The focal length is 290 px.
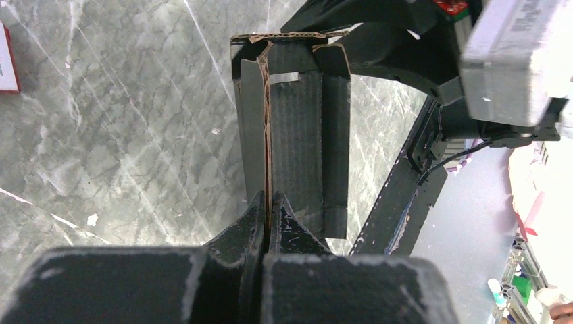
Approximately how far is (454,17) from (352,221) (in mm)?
261

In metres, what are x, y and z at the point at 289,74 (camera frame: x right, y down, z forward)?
(0.003, -0.064, 0.210)

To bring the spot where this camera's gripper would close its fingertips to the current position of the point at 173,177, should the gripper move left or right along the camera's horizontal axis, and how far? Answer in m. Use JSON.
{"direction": "left", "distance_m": 0.084}

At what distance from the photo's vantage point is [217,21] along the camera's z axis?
24.8 cm

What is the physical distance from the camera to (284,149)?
223mm

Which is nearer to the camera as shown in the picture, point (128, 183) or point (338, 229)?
point (128, 183)

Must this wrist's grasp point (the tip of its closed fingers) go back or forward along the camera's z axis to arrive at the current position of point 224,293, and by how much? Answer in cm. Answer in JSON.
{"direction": "back", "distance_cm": 10.2}

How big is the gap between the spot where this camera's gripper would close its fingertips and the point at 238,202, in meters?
0.126

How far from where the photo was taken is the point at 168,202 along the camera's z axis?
9.17 inches

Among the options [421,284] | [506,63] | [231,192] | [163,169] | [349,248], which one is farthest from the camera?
[349,248]

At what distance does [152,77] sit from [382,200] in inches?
12.14

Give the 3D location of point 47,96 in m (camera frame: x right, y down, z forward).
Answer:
(-0.154, -0.043, 0.186)

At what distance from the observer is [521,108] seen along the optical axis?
10.8 centimetres

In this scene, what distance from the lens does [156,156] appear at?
22.6 cm

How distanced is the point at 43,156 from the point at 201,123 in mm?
107

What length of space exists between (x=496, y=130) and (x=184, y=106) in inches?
14.75

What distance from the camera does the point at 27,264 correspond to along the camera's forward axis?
0.185m

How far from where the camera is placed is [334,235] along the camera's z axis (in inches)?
10.48

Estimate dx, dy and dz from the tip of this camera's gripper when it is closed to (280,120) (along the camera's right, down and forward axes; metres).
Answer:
(0.002, -0.049, 0.065)

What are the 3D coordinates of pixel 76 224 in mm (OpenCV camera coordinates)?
(-144, 42, 199)

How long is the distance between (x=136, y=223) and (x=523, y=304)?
0.911 meters

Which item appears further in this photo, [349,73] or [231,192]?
[231,192]

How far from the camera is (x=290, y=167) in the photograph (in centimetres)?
23.1

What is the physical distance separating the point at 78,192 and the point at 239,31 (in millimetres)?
182

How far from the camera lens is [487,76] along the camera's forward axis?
0.353 ft

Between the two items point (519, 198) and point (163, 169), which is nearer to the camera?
point (163, 169)

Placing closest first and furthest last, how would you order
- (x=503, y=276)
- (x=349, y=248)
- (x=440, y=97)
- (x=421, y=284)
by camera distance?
(x=421, y=284)
(x=440, y=97)
(x=349, y=248)
(x=503, y=276)
